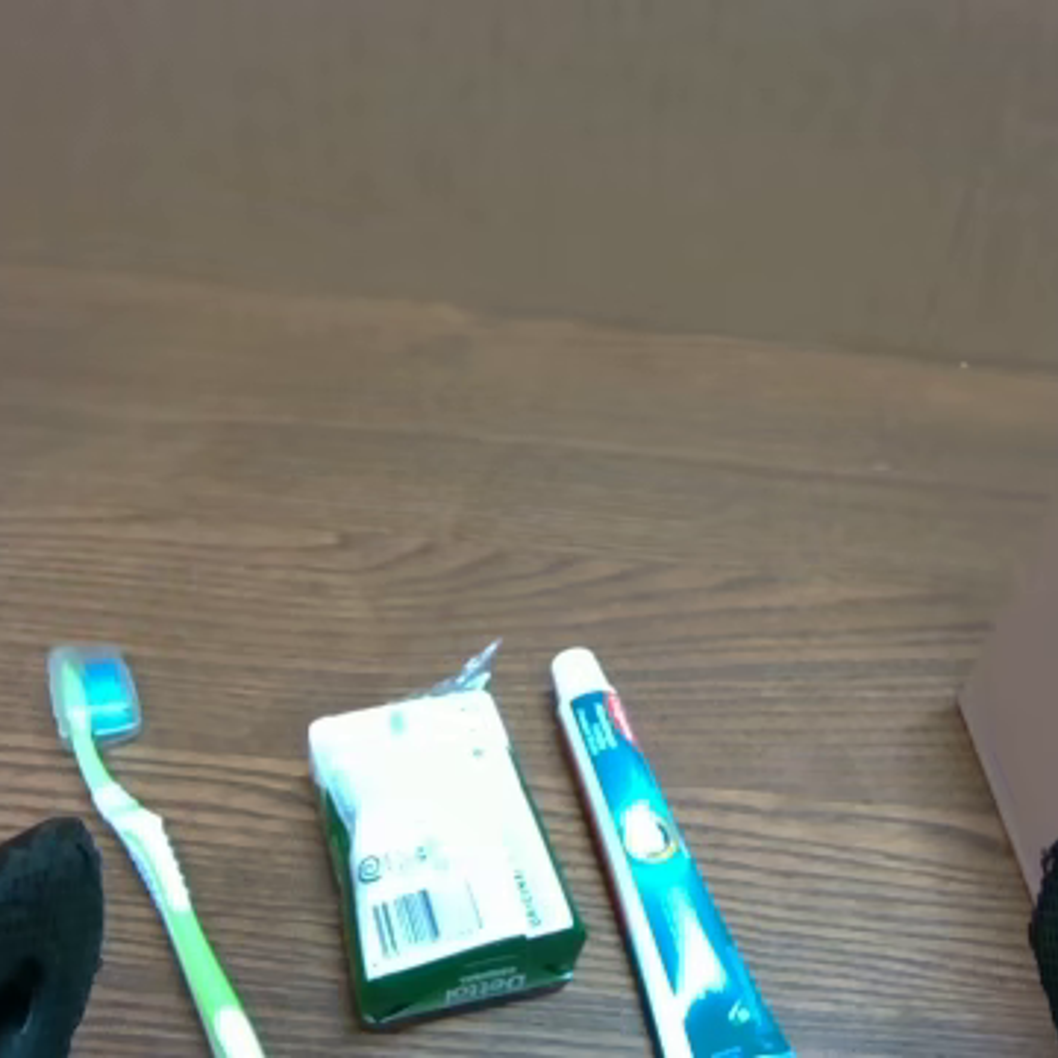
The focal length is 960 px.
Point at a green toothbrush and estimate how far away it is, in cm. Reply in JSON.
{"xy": [92, 689], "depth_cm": 30.1}
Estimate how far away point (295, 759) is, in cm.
30.0
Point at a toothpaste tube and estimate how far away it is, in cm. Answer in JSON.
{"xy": [706, 997], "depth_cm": 23.8}
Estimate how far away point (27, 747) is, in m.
0.292
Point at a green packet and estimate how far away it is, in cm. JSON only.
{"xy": [465, 936], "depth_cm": 22.8}
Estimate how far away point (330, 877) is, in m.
0.268
